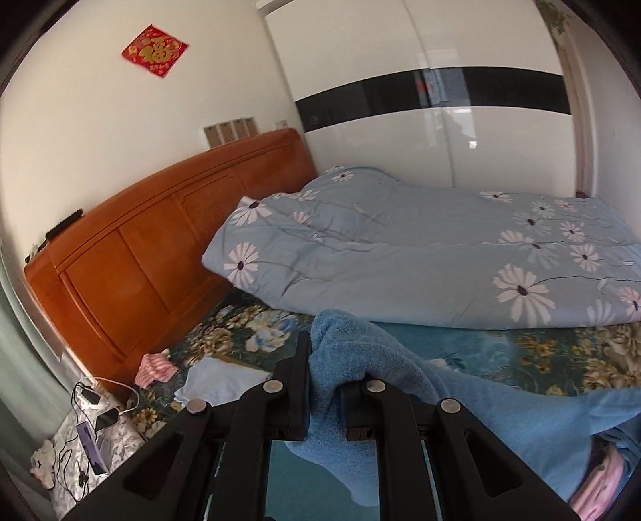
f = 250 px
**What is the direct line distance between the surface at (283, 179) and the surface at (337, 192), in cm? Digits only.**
37.8

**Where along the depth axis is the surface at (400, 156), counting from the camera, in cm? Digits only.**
152.8

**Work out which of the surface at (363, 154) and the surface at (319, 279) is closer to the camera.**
surface at (319, 279)

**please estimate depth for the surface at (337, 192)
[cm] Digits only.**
119.7

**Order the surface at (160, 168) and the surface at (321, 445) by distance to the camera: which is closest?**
surface at (321, 445)

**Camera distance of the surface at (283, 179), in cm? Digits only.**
136.2

